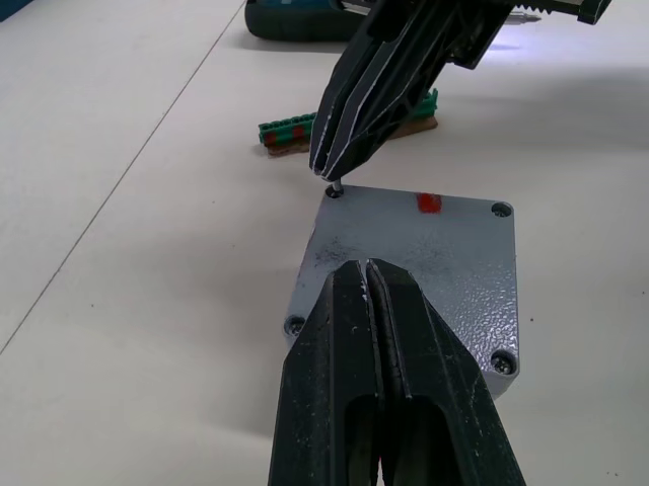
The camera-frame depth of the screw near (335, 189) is 143 mm.
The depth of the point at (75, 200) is 239 mm.
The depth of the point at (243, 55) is 319 mm.
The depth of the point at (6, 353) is 181 mm.
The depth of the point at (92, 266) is 205 mm.
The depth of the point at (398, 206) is 143 mm.
